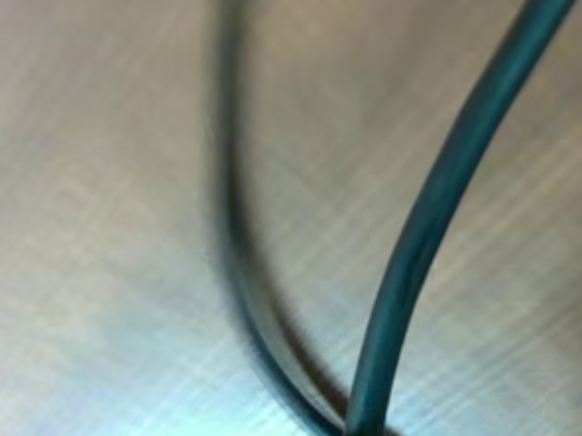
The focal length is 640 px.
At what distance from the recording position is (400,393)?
142 millimetres

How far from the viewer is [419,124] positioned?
0.477 feet

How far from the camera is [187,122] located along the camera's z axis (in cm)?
19.1

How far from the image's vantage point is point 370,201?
0.151m

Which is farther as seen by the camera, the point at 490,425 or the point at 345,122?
the point at 345,122

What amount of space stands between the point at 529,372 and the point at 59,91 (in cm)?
18.0

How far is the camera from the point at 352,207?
6.08 inches

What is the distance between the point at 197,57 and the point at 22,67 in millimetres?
88

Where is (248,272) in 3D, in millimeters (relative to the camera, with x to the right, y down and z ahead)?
(-11, 14, 172)

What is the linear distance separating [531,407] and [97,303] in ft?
0.454

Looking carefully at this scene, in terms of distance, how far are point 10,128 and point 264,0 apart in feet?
0.391

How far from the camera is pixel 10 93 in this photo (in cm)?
24.6

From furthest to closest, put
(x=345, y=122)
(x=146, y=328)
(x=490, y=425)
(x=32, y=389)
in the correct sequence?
(x=32, y=389) > (x=146, y=328) > (x=345, y=122) > (x=490, y=425)

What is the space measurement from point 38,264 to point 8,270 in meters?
0.017

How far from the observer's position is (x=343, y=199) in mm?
156

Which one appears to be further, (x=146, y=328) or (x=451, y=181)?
(x=146, y=328)

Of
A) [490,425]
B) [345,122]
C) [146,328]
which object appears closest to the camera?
[490,425]

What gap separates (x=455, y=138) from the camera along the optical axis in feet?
0.456

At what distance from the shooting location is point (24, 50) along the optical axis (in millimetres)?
243

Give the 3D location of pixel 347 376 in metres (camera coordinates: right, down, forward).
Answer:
(0.014, 0.038, 0.152)

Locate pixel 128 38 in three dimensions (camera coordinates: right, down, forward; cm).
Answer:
(-5.0, -5.6, 20.9)

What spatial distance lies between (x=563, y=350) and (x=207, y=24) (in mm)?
132

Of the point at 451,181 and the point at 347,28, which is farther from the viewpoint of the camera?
the point at 347,28
